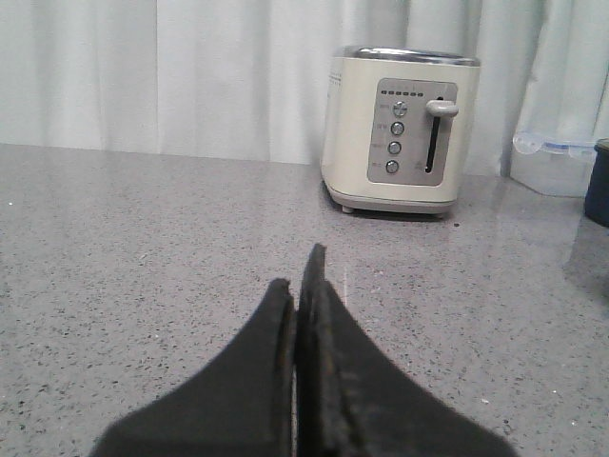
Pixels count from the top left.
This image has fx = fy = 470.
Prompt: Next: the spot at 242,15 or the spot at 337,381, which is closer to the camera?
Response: spot at 337,381

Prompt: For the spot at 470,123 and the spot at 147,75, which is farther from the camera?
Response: spot at 147,75

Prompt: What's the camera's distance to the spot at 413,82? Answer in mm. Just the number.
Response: 470

